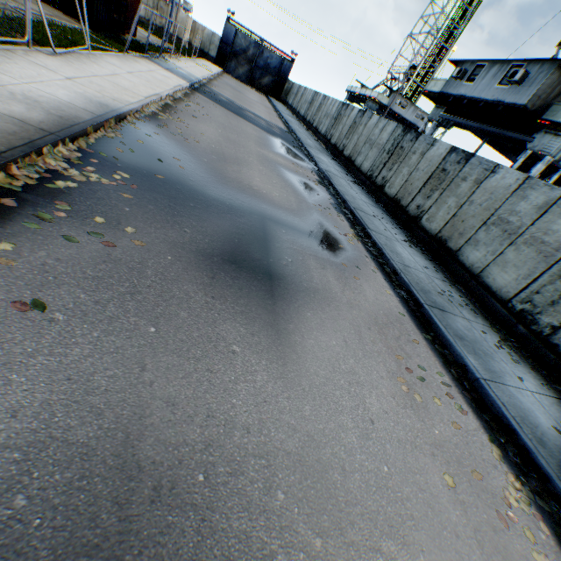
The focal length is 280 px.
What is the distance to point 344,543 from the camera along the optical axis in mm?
2219

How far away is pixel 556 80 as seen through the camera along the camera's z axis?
12078 mm

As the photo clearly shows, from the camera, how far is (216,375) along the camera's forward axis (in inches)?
111

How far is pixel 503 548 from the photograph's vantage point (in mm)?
2814

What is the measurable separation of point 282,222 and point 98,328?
193 inches

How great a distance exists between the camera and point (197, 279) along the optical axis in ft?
12.6

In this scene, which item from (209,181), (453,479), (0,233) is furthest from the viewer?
(209,181)

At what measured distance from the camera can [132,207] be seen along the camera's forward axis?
4.43 metres

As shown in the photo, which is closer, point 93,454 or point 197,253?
point 93,454

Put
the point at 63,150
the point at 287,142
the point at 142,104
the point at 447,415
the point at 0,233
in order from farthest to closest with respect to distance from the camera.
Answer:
the point at 287,142
the point at 142,104
the point at 63,150
the point at 447,415
the point at 0,233

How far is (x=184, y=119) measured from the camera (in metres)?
10.1

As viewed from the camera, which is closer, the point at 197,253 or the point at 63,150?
the point at 197,253

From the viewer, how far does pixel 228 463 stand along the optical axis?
2277mm

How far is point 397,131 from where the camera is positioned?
14.6 meters

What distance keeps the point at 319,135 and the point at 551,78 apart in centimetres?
1646

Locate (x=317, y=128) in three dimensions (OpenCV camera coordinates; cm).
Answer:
(356, -1454, 2681)

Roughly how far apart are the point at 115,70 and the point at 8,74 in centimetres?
575

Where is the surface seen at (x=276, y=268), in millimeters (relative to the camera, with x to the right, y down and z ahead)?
(-70, -211, 5000)

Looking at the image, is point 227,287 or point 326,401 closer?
point 326,401

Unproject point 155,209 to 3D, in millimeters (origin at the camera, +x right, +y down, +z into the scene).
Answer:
(-2082, -1176, 4676)

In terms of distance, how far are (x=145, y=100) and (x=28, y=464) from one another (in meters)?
10.3

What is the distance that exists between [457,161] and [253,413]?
466 inches

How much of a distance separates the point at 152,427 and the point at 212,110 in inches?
605
